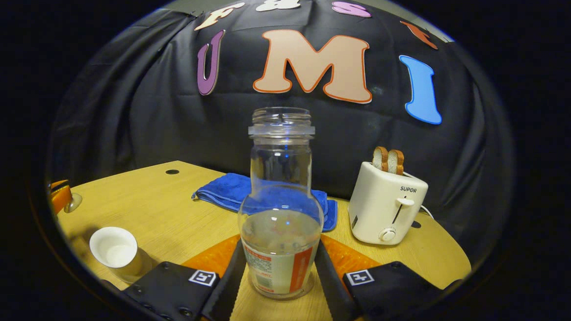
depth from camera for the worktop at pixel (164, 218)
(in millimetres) 235 millimetres
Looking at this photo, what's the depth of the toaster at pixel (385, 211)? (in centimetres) 22.7 centimetres
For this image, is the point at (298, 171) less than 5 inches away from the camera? yes
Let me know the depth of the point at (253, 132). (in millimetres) 89 millimetres
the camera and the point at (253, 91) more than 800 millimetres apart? no
